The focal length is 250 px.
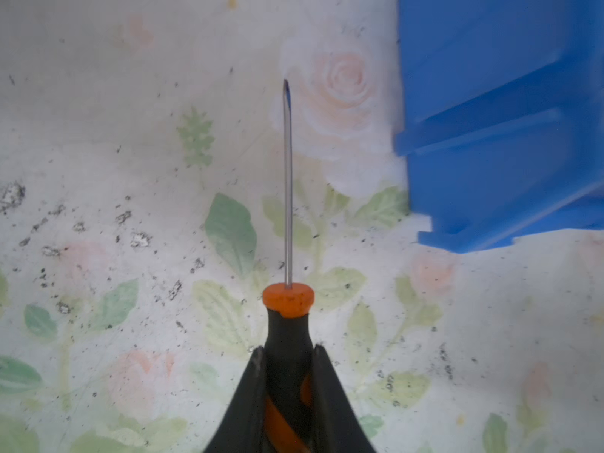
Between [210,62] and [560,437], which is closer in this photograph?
[210,62]

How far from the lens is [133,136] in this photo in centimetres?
14.8

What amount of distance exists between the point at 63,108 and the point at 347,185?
17.9cm

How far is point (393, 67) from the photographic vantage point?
7.42 inches

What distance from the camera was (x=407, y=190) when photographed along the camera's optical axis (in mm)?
199

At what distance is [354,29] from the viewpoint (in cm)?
17.9

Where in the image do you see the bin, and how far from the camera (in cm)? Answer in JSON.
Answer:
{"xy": [524, 117], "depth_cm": 10.4}

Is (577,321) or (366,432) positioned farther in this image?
(577,321)

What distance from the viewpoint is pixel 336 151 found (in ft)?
0.596

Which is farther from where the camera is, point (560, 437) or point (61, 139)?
point (560, 437)

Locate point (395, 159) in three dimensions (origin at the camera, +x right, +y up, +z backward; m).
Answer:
(0.070, 0.048, -0.194)

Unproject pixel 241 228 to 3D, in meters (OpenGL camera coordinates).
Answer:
(-0.041, -0.001, -0.169)

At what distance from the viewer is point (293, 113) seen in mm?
172

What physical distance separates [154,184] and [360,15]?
0.586 ft

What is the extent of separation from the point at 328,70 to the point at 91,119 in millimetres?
152

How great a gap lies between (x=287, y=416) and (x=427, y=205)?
0.154 meters

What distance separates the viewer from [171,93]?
152 millimetres

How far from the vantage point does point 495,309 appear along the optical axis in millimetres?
230
